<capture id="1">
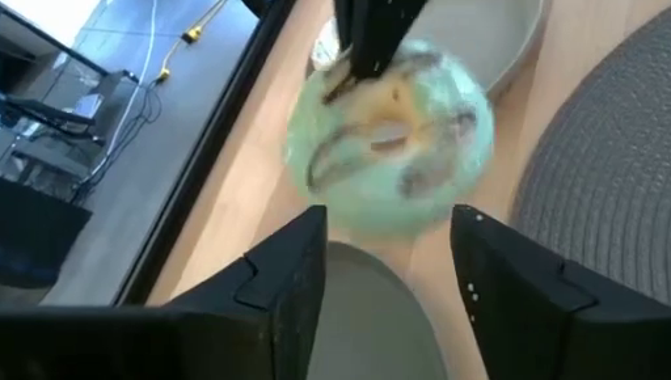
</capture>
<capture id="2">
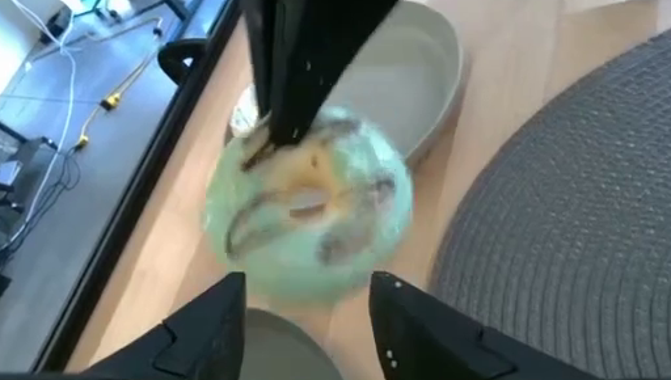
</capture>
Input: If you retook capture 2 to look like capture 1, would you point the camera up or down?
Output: Down
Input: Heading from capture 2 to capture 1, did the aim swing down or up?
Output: Down
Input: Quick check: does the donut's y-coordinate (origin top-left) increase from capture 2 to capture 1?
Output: No
